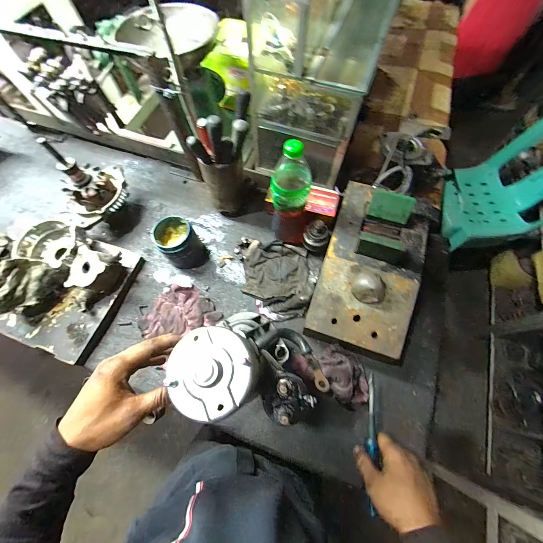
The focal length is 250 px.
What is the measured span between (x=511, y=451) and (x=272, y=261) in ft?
4.228

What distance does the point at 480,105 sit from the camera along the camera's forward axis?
1.753 meters

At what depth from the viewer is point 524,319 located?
3.796 ft

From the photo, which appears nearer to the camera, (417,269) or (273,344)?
(273,344)

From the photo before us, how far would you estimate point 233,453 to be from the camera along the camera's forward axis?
50.8 cm

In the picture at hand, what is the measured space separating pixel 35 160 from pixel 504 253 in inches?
81.70

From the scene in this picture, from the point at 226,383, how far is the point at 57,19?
1387mm

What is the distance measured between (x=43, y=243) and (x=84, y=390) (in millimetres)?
536

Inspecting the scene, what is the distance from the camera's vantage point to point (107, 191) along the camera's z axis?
0.635 meters

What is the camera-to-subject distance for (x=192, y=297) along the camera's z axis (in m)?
0.586

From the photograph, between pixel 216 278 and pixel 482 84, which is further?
pixel 482 84

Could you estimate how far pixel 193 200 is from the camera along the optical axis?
730mm

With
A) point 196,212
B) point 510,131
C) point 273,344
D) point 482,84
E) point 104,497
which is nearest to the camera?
point 273,344

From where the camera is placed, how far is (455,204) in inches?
50.42

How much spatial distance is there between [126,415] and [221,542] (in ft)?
0.542

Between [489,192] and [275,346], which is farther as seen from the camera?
[489,192]

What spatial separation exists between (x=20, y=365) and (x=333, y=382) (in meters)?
2.020

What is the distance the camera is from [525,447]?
96.9cm

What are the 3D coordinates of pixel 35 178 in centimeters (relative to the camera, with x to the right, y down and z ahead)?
(-74.1, -29.1, 79.6)

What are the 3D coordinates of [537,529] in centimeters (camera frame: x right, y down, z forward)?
(66.0, 64.0, 62.8)

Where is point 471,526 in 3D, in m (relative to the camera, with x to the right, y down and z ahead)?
(0.614, 0.785, 0.779)

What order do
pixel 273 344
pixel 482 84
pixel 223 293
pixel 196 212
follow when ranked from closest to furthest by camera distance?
1. pixel 273 344
2. pixel 223 293
3. pixel 196 212
4. pixel 482 84

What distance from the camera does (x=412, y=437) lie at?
481mm
